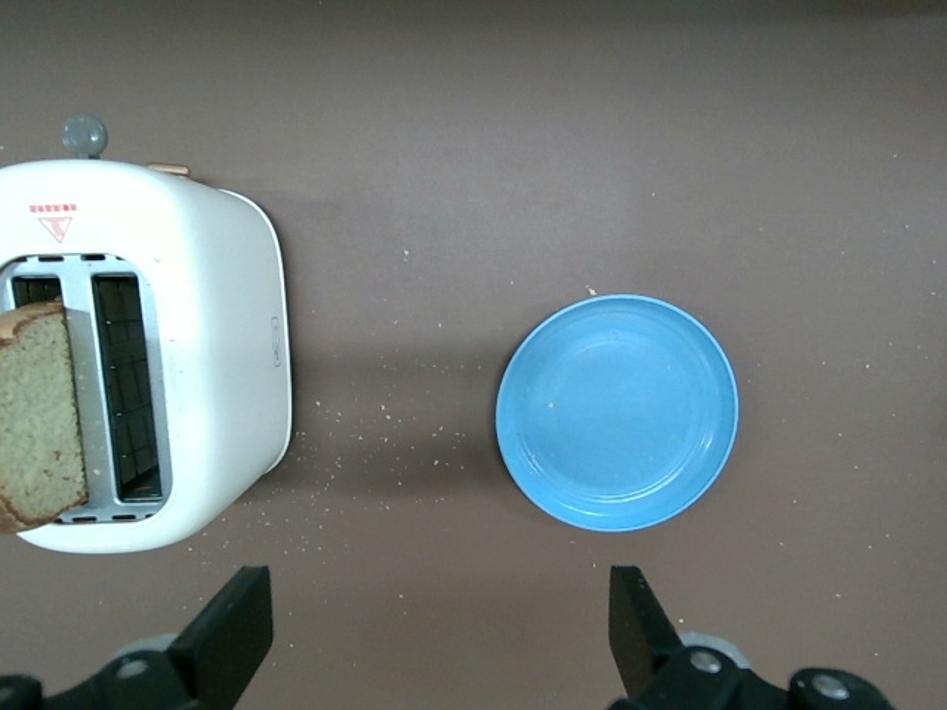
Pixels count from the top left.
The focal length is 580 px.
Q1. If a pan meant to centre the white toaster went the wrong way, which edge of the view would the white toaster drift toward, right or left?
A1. Left.

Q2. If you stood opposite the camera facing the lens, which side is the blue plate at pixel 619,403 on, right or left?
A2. Left.

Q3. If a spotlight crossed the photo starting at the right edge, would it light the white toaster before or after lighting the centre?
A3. After.

